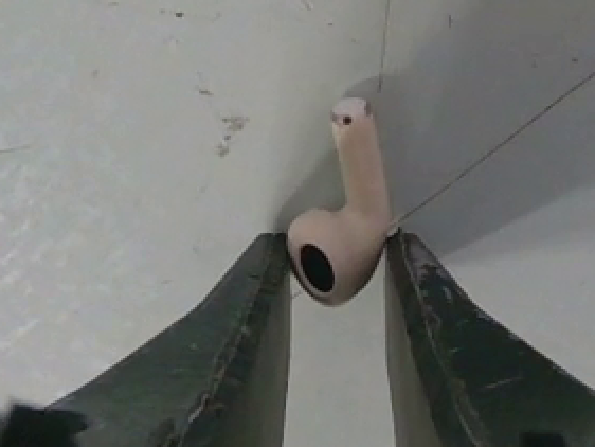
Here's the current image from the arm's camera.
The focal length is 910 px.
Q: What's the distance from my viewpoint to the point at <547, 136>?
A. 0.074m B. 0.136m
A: B
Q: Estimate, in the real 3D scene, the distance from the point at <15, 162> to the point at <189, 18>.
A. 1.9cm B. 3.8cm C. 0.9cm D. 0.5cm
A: B
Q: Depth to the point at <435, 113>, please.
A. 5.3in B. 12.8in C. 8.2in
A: A
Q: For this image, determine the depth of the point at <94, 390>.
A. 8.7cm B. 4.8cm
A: A
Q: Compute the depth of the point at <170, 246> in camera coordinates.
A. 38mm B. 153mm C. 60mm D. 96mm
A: B
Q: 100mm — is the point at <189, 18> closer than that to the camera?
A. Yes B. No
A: B
